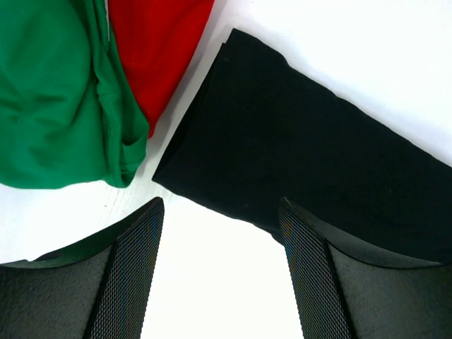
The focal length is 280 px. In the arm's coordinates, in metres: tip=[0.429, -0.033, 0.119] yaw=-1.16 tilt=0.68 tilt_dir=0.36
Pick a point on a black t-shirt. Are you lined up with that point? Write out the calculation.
Black t-shirt: pixel (311, 155)
Going straight down, the gripper lands at: (217, 180)
Gap right in the picture ≈ 0.080 m
Gap up in the picture ≈ 0.015 m
Picture right, in the arm's axes = (cos(yaw), sin(yaw)) = (cos(-1.16), sin(-1.16)) = (0.399, -0.917)
Picture up, in the arm's axes = (-sin(yaw), cos(yaw)) = (0.917, 0.399)
Move = gap right * picture right + gap up * picture up = 0.080 * (0.399, -0.917) + 0.015 * (0.917, 0.399) = (0.046, -0.067) m
Goal = tip + move = (0.429, -0.033) + (0.046, -0.067) = (0.475, -0.100) m
Length of the move = sqrt(0.046^2 + (-0.067)^2) = 0.081 m
Lined up (within 0.02 m)? 0.081 >= 0.02, so no
